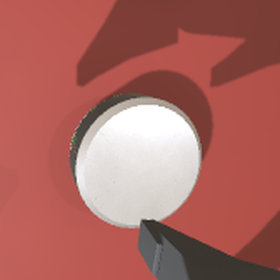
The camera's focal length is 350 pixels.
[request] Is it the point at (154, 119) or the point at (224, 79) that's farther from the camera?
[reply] Of the point at (154, 119) and the point at (224, 79), the more remote from the camera is the point at (224, 79).
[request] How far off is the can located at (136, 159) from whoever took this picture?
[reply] The can located at (136, 159) appears at a camera distance of 21.3 centimeters.
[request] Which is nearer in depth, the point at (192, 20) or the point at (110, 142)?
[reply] Between the point at (192, 20) and the point at (110, 142), the one that comes first in depth is the point at (110, 142).
